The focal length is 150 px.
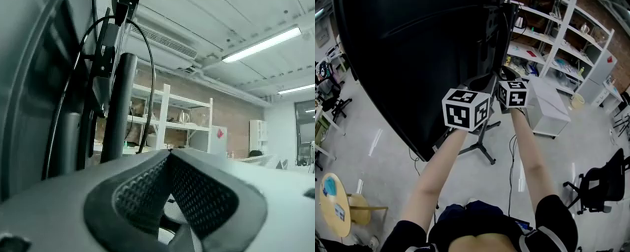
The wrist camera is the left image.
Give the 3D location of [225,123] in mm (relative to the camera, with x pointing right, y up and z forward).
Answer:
(1802, 2, 3868)

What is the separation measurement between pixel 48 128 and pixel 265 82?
4598 mm

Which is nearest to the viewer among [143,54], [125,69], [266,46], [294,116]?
[125,69]

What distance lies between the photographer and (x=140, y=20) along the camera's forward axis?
1869mm

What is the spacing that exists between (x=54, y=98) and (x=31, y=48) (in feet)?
0.366

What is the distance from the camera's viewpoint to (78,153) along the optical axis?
0.314m

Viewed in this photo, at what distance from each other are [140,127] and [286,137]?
5007mm

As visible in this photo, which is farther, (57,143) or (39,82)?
(57,143)

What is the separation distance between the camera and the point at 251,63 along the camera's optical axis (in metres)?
2.726

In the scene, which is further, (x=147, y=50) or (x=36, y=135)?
(x=147, y=50)

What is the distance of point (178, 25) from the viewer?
188.0cm

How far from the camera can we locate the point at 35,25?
0.107m

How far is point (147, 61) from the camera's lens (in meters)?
2.554

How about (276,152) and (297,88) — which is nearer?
(297,88)

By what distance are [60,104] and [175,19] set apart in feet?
7.131

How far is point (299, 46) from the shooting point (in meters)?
1.782

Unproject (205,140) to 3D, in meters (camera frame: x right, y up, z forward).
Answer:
(0.852, -0.284, 2.706)

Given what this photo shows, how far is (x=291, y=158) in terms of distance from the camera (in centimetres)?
418.0

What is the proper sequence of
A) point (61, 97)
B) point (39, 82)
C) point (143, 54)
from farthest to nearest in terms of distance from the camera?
point (143, 54), point (61, 97), point (39, 82)

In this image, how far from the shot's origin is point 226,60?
2071 mm

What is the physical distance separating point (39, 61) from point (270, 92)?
5.829 m

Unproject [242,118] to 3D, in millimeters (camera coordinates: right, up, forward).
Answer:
(2595, 117, 4299)

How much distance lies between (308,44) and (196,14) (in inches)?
86.53
